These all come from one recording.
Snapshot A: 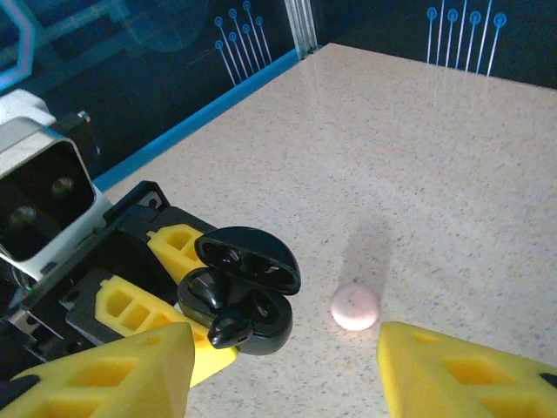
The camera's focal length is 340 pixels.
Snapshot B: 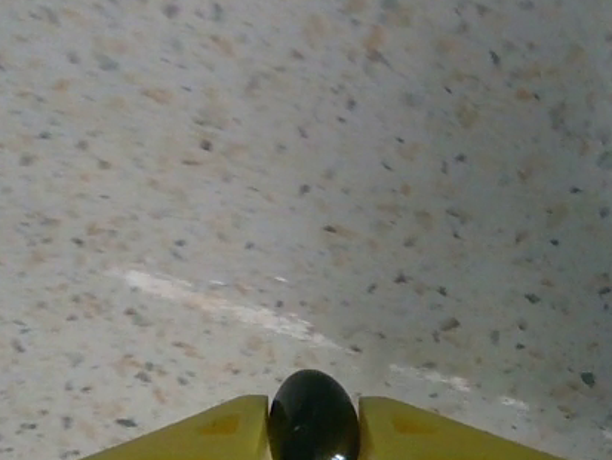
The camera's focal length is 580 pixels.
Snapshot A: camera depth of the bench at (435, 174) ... 17.6 inches
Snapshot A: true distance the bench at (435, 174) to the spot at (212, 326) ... 16.1 inches
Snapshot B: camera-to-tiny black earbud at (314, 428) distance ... 3.2 inches
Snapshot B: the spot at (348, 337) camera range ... 4.6 inches
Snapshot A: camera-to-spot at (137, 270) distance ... 7.2 inches
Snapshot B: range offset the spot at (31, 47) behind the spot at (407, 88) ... 0.8 inches
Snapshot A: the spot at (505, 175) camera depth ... 16.4 inches
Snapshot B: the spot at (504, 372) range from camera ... 4.3 inches
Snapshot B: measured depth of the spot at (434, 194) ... 4.1 inches
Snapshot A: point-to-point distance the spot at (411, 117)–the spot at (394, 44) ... 8.6 inches
